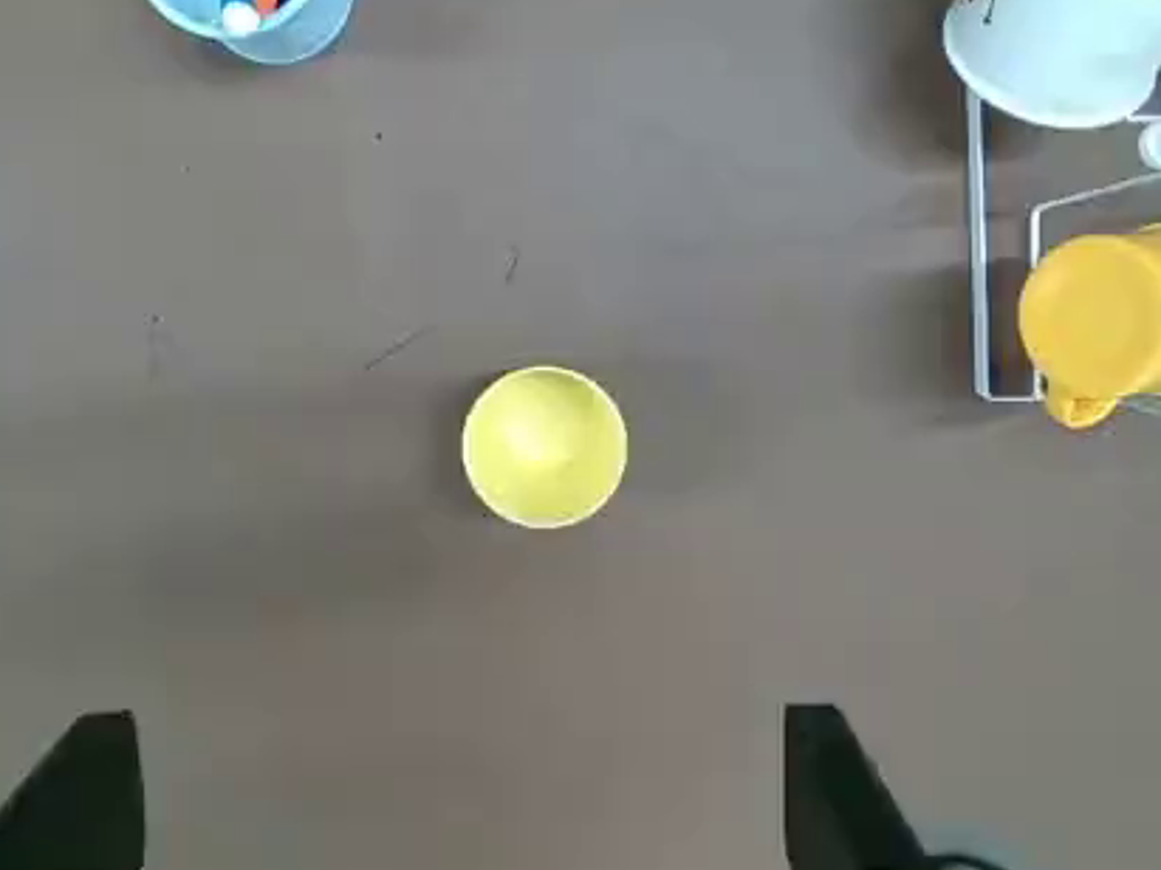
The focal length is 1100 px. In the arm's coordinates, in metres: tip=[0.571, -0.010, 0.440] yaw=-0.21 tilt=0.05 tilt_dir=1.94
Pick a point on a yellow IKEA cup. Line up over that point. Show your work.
Yellow IKEA cup: at (1159, 309)
Spot straight below the gripper: (538, 380)
Gap right in the picture ≈ 0.241 m
Gap up in the picture ≈ 0.041 m
Picture right, in the arm's axes = (cos(yaw), sin(yaw)) = (cos(-0.21), sin(-0.21)) = (0.978, -0.208)
Picture up, in the arm's axes = (-sin(yaw), cos(yaw)) = (0.208, 0.978)
Move = gap right * picture right + gap up * picture up = 0.241 * (0.978, -0.208) + 0.041 * (0.208, 0.978) = (0.244, -0.010) m
Target = tip + move = (0.571, -0.010) + (0.244, -0.010) = (0.815, -0.020) m
Length of the move = sqrt(0.244^2 + (-0.010)^2) = 0.244 m
Lined up before the move (within 0.02 m)? 0.244 >= 0.02, so no
